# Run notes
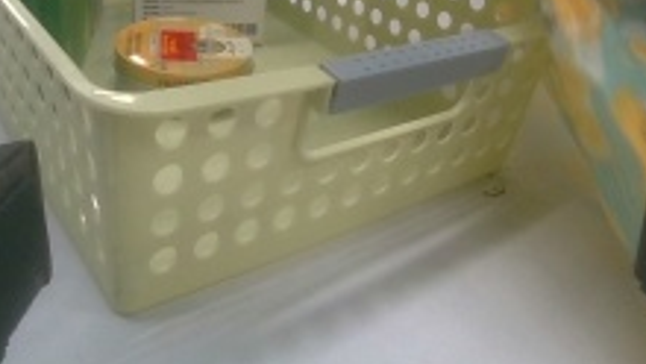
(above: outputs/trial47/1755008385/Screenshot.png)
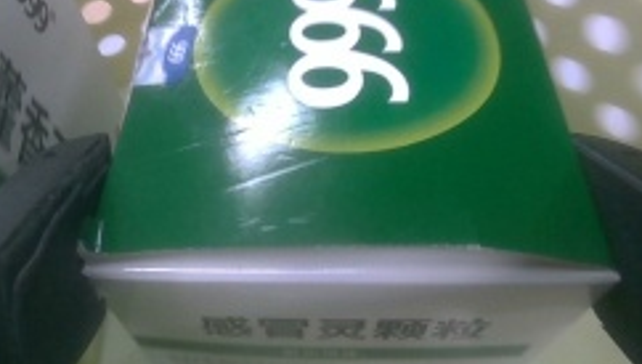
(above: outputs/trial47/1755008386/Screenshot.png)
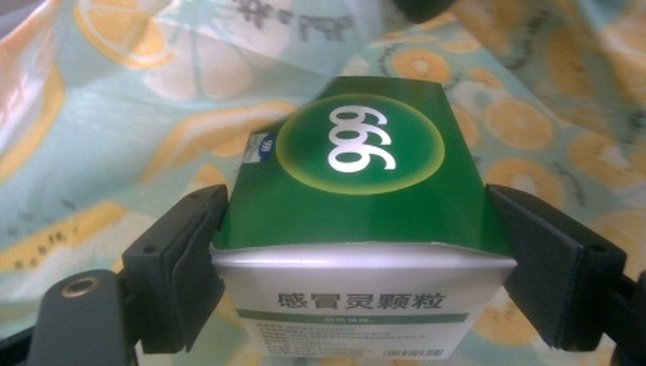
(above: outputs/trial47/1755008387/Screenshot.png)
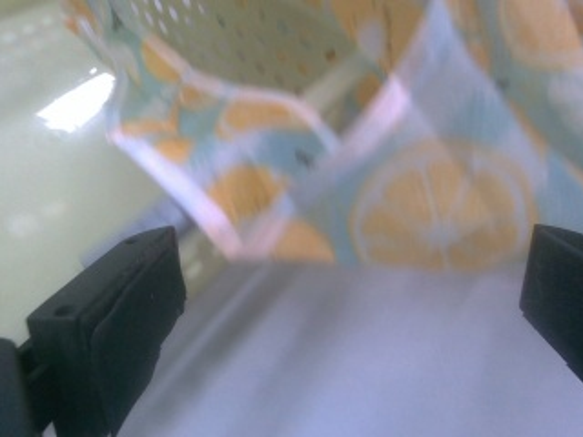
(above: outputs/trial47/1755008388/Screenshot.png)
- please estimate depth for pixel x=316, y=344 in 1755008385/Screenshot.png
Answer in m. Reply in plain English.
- About 0.206 meters.
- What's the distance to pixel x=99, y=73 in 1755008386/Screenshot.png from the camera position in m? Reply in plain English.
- Approximately 0.157 meters.
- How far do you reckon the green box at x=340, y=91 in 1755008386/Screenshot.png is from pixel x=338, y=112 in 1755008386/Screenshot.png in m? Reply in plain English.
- They're about 0.004 meters apart.
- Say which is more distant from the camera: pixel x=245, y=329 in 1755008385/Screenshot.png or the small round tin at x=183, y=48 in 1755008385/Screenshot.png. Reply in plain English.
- The small round tin at x=183, y=48 in 1755008385/Screenshot.png is deeper.
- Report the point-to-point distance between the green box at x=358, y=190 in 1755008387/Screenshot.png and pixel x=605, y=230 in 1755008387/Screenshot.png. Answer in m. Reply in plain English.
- I'd say 0.174 meters.
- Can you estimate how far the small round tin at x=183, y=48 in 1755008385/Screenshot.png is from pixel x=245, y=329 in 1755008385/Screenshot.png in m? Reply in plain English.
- ~0.161 meters
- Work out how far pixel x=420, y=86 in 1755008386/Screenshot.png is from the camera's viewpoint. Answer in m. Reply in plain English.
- It's roughly 0.086 meters from the lens.
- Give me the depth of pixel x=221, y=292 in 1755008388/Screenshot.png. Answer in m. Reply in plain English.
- Its depth is about 0.192 meters.
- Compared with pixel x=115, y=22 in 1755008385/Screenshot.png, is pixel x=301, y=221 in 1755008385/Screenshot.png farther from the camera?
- No.
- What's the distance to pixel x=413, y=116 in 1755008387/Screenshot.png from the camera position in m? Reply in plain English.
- It's roughly 0.103 meters from the lens.
